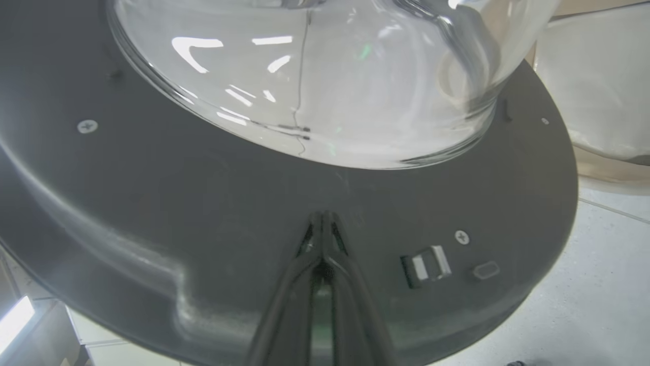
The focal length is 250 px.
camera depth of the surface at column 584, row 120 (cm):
37
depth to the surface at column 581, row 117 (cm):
37
